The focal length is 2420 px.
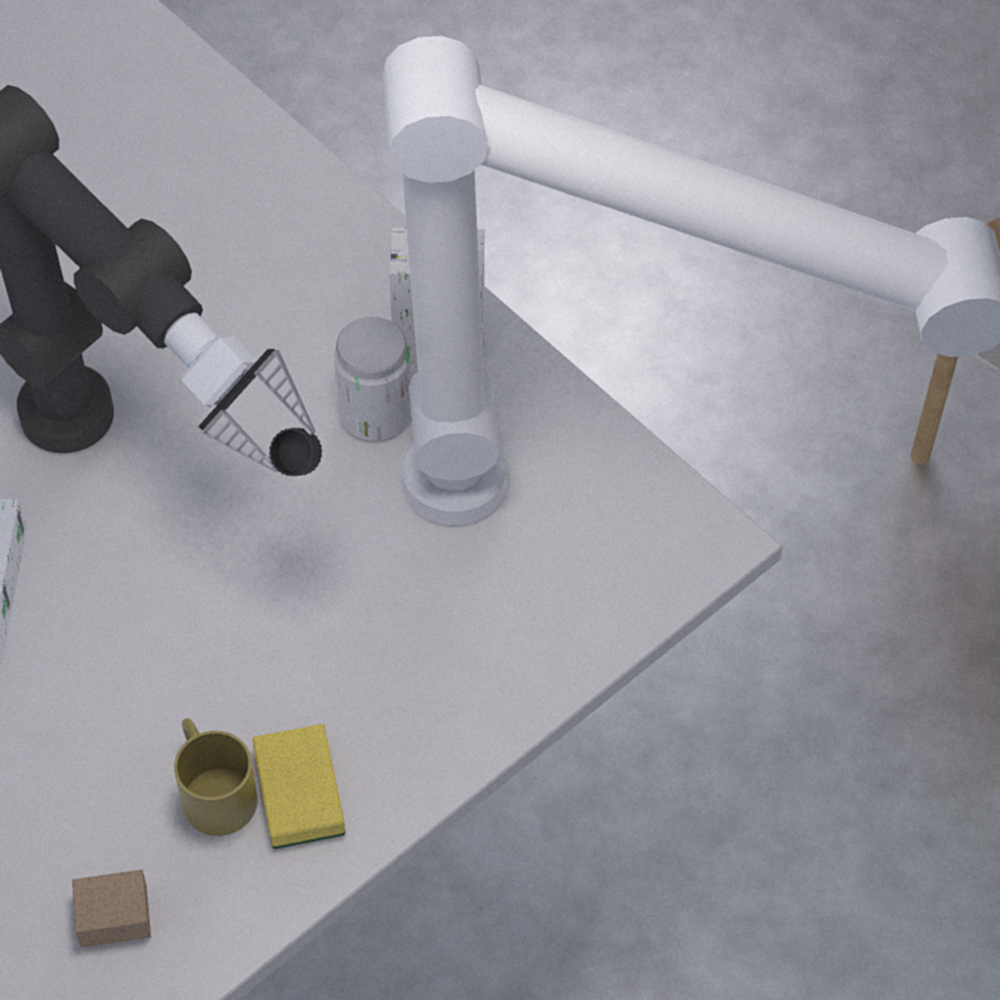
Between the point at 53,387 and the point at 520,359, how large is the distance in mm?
518

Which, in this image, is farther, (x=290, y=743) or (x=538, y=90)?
(x=538, y=90)

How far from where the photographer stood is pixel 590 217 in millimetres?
3664

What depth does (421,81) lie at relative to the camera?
2084mm

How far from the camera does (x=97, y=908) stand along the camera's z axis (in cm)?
229.6

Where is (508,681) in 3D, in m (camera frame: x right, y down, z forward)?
(0.009, 0.186, 2.479)

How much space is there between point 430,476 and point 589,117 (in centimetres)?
135.6

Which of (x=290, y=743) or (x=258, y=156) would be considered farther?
(x=258, y=156)

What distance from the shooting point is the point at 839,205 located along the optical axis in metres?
3.682

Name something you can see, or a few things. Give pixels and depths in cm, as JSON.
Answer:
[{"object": "cap", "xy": [295, 452], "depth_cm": 231.6}, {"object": "jar", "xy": [373, 378], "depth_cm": 254.7}]

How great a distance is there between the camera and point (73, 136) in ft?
9.457

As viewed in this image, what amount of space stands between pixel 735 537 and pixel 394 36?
1564 millimetres

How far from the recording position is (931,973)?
299.8 cm

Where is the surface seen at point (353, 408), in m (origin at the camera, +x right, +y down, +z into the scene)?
(-0.157, -0.098, 2.596)

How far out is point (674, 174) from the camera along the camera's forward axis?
2.125 meters

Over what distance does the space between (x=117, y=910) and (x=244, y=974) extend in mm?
135

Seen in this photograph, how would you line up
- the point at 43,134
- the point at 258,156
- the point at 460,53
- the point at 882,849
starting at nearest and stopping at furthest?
1. the point at 460,53
2. the point at 43,134
3. the point at 258,156
4. the point at 882,849

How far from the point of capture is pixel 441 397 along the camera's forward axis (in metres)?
2.428
